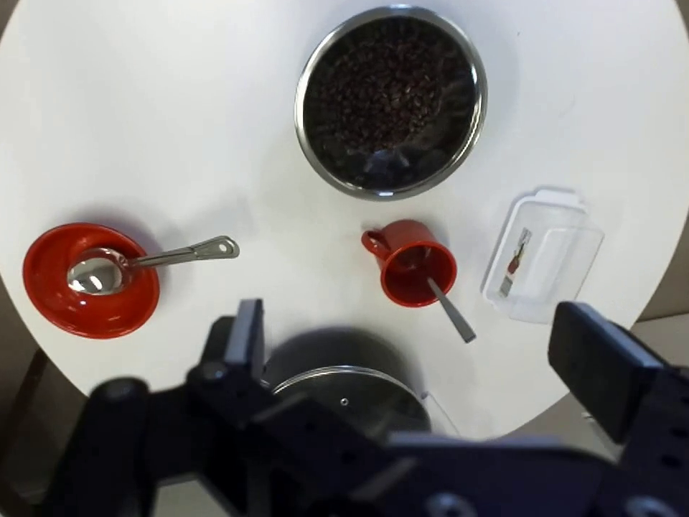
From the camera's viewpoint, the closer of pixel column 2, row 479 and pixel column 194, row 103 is pixel column 194, row 103.
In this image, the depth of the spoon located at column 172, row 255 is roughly 58.6cm.
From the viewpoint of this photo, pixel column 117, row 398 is 10.0cm away.
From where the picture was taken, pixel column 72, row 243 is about 62.9cm away.
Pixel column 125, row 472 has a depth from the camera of 8.2cm.
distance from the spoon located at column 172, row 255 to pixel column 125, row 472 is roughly 53.0cm
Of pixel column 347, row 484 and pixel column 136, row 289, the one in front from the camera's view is pixel column 347, row 484.
